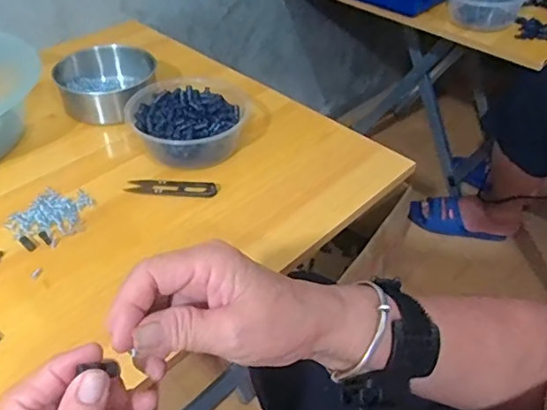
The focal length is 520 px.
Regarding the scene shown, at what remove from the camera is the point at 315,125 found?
657mm

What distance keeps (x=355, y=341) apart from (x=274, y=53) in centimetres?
91.0

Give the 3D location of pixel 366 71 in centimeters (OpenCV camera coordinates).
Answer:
(23.1, -33.3, 128.3)

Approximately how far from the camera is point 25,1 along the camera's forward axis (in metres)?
0.736

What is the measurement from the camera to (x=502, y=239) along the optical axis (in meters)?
1.080

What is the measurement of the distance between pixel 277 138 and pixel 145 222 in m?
0.205

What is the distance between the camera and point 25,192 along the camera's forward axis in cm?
56.6

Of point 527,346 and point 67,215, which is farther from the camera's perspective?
point 67,215

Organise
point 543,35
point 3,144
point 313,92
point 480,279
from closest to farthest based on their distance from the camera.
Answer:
point 3,144
point 543,35
point 480,279
point 313,92

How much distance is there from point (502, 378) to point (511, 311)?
4.1 centimetres

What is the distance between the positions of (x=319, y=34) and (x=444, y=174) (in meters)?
0.428

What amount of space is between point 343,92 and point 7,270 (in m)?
1.002

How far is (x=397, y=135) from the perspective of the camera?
1228 mm

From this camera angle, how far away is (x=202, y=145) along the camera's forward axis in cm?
56.0

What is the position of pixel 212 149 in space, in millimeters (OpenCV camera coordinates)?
(-67, -61, 572)

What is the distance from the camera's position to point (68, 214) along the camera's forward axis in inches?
20.89

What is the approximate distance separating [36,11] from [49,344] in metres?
0.536

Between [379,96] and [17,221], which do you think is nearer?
[17,221]

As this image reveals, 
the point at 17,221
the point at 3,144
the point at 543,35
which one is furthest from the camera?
the point at 543,35

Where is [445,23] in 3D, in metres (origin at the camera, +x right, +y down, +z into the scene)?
(0.268, -0.283, 0.800)

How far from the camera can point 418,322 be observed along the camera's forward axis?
0.997ft

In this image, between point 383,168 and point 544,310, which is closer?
point 544,310

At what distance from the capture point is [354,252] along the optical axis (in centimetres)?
105.5
